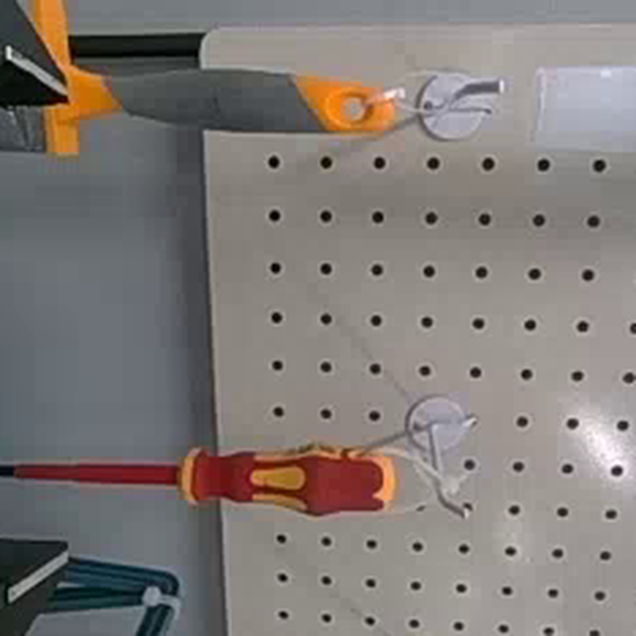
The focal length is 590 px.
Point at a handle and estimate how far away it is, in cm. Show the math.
Pixel: (319, 482)
Endpoints: (180, 479), (395, 479)
Apparent span = 395 − 180 = 215 px
True span ≈ 9.9 cm
Distance from the camera = focal length × true span / apparent span = 590 × 9.9 / 215 = 27.2 cm
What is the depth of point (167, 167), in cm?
35.4
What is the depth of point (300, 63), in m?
0.31
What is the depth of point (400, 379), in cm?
34.6
